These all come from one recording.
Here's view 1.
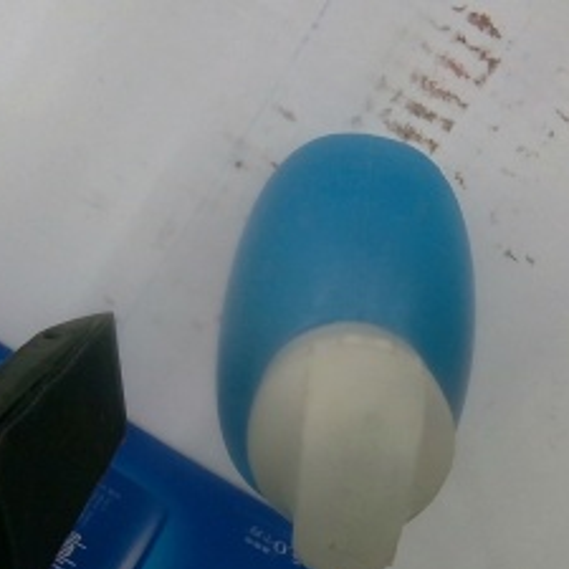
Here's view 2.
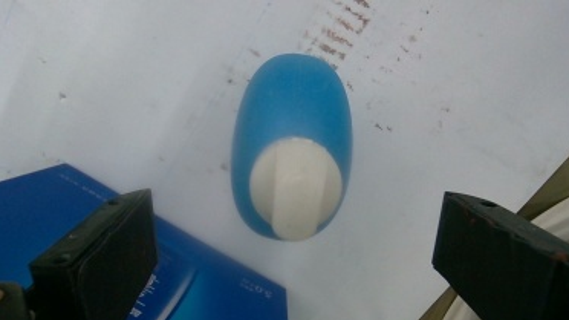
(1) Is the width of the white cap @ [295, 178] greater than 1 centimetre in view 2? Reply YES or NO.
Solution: YES
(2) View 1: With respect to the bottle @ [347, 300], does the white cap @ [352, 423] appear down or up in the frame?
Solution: down
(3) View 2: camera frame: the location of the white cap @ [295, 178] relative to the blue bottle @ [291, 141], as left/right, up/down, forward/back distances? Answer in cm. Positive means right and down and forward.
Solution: [0.1, 1.3, -0.8]
